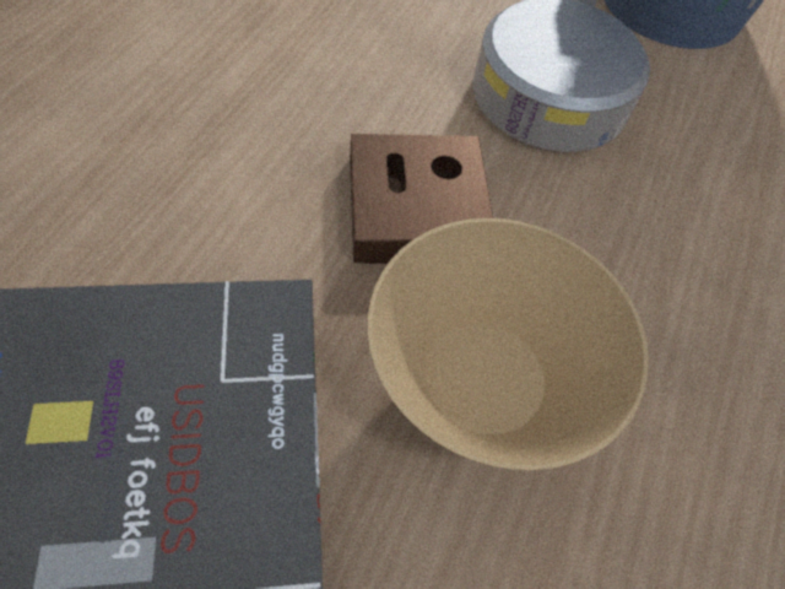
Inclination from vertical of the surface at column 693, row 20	6°
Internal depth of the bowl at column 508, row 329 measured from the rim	1.5 in
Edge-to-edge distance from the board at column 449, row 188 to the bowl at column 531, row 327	0.9 in
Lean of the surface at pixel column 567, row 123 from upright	0°
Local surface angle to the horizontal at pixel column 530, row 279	58°
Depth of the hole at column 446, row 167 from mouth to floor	0.4 in
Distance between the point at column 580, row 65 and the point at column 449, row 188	3.7 in
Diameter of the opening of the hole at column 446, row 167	0.6 in
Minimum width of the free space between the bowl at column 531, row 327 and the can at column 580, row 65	3.5 in
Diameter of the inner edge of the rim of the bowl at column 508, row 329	3.6 in
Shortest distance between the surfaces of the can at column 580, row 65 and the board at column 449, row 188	0.9 in
